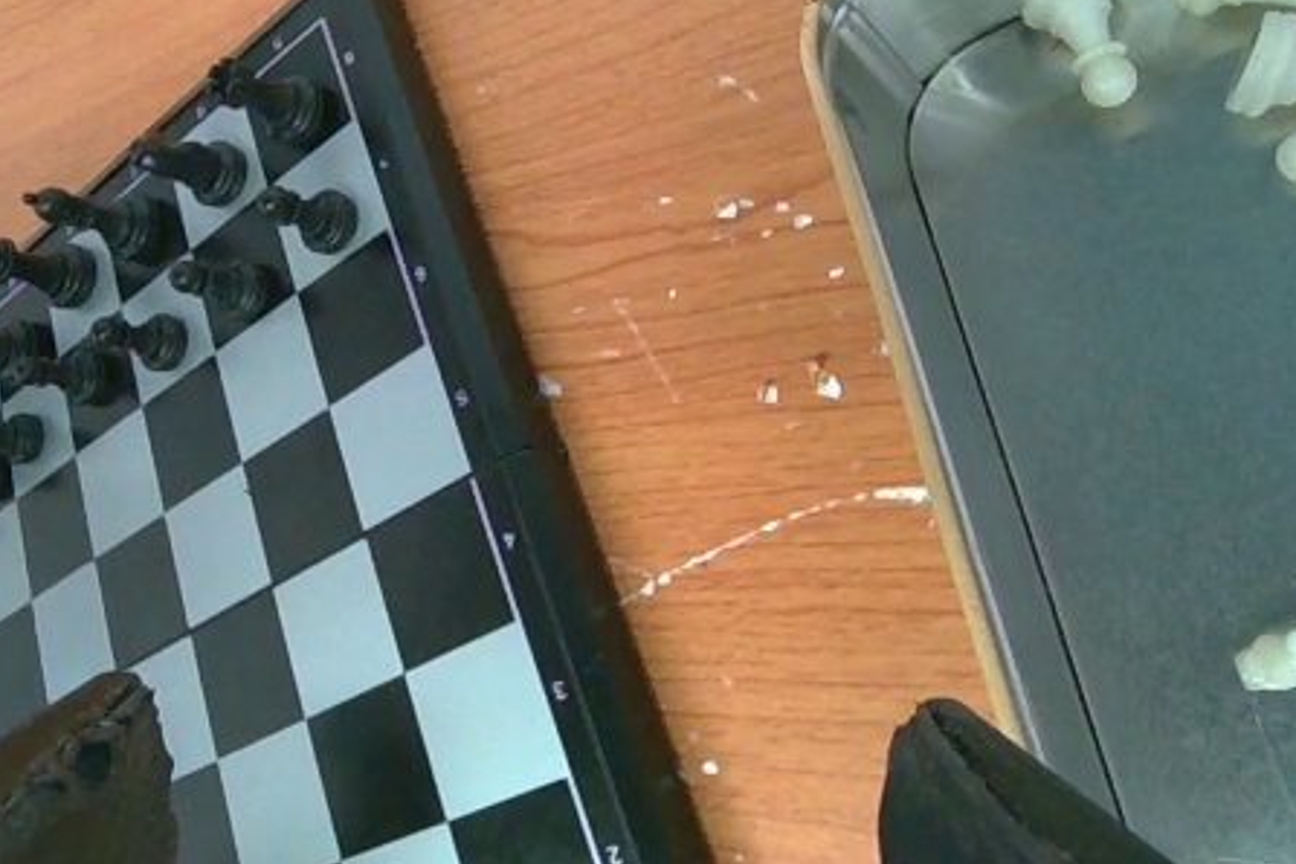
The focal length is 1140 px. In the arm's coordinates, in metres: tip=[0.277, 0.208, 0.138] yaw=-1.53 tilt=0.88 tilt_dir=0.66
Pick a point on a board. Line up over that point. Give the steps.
Board: pixel (326, 532)
Where the gripper would land: (960, 652)
Error right in the image ≈ -0.135 m
Error up in the image ≈ 0.025 m
Image right, in the arm's axes = (cos(yaw), sin(yaw)) = (cos(-1.53), sin(-1.53)) = (0.041, -0.999)
Image up, in the arm's axes = (-sin(yaw), cos(yaw)) = (0.999, 0.041)
Move = error right × image right + error up × image up = -0.135 × (0.041, -0.999) + 0.025 × (0.999, 0.041) = (0.019, 0.136) m
Goal = tip + move = (0.277, 0.208) + (0.019, 0.136) = (0.296, 0.344) m
Length of the move = √(0.019² + 0.136²) = 0.137 m
Lined up already (within 0.02 m)? 0.137 ≥ 0.02, so no
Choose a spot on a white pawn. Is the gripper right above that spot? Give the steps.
White pawn: pixel (1065, 1)
Where the gripper would land: (960, 652)
Error right in the image ≈ 0.031 m
Error up in the image ≈ 0.105 m
Image right, in the arm's axes = (cos(yaw), sin(yaw)) = (cos(-1.53), sin(-1.53)) = (0.041, -0.999)
Image up, in the arm's axes = (-sin(yaw), cos(yaw)) = (0.999, 0.041)
Move = error right × image right + error up × image up = 0.031 × (0.041, -0.999) + 0.105 × (0.999, 0.041) = (0.106, -0.027) m
Goal = tip + move = (0.277, 0.208) + (0.106, -0.027) = (0.383, 0.181) m
Length of the move = √(0.106² + (-0.027)²) = 0.109 m
Lined up (within 0.02 m)? 0.109 ≥ 0.02, so no
